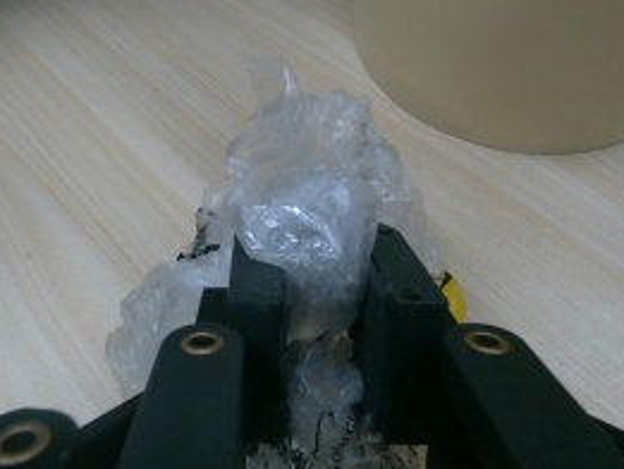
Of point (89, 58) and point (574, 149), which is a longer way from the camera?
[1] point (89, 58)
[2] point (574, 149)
1
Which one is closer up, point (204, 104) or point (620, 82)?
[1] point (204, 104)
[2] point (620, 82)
2
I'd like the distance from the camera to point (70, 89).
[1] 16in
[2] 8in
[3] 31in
2
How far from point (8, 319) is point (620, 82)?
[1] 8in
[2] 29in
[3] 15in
1
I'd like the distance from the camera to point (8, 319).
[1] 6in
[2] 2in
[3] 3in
1
